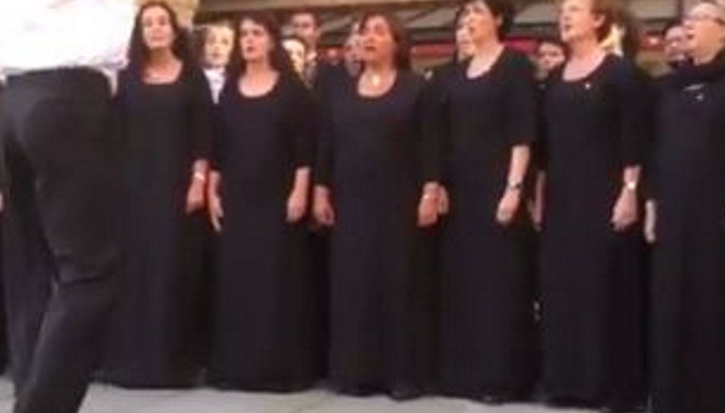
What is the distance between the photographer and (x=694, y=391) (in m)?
5.68

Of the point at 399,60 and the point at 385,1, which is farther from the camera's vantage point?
the point at 385,1

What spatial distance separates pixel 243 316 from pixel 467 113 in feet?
4.38

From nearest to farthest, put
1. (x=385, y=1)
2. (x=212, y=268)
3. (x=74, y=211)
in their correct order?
(x=74, y=211), (x=212, y=268), (x=385, y=1)

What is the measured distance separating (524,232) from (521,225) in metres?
0.04

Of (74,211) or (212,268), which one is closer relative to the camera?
(74,211)

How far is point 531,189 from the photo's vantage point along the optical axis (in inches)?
250

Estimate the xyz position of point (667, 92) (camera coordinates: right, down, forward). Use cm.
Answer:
(118, -44, 593)

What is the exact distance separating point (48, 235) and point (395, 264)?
2681 millimetres

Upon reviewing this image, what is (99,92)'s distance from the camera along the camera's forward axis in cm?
407

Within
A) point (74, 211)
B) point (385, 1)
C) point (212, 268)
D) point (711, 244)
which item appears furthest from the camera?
point (385, 1)

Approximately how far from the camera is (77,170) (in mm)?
3975

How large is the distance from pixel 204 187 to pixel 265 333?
0.70 metres

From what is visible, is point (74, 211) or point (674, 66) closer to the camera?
point (74, 211)

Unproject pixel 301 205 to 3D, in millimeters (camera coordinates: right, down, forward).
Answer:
(-266, -3, 6663)

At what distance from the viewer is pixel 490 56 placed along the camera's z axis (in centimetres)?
643

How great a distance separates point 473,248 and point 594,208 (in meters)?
0.56

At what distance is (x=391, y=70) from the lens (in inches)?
260

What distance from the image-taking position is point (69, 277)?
3963 mm

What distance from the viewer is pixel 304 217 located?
6.72 metres

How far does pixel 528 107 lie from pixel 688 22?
748 millimetres

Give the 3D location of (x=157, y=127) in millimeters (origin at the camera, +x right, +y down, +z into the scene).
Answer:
(-902, -346, 6689)

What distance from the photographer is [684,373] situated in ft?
18.7
